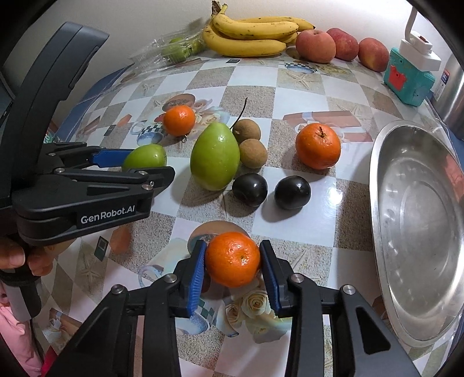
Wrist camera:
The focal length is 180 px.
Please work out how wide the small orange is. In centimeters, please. 3.4 centimetres
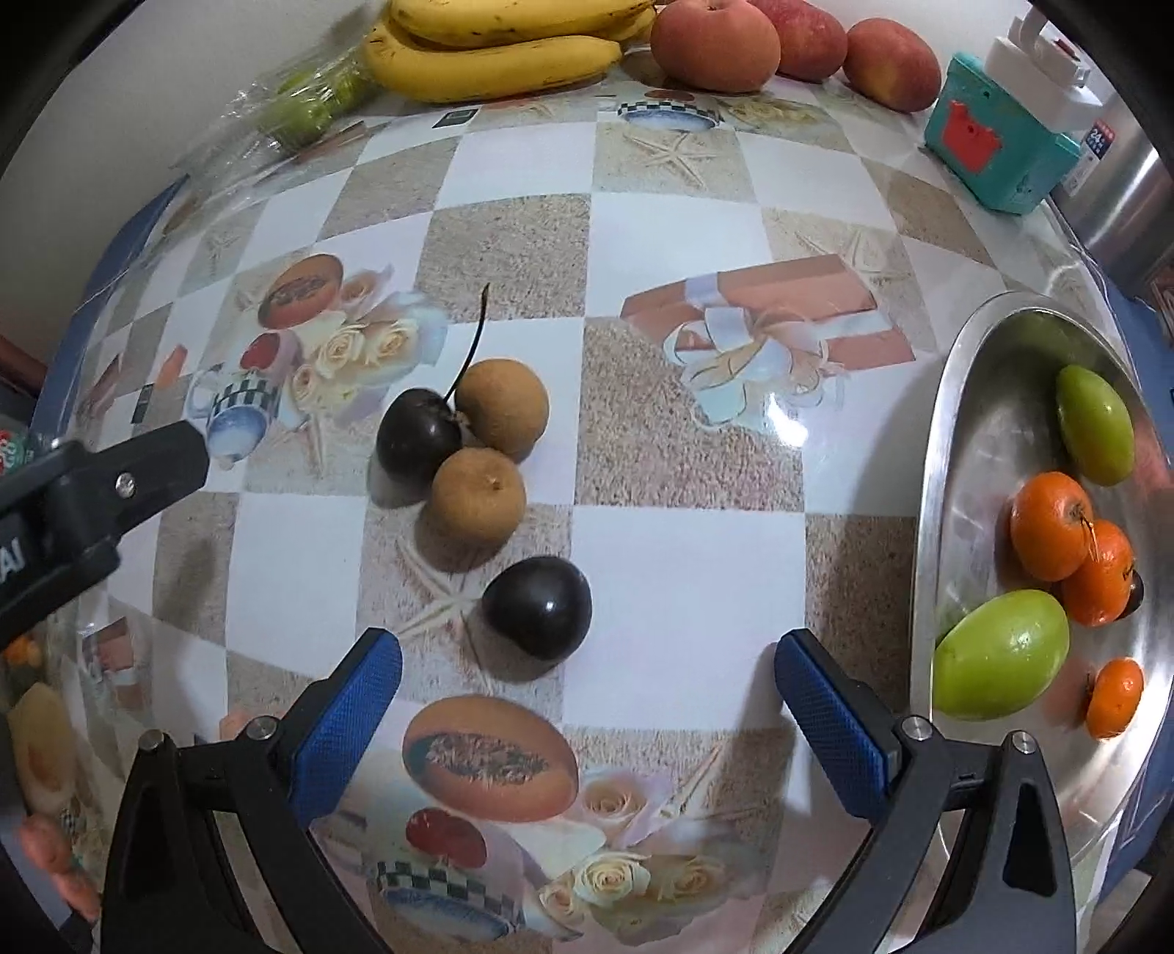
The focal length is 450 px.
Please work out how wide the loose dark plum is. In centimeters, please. 2.5 centimetres
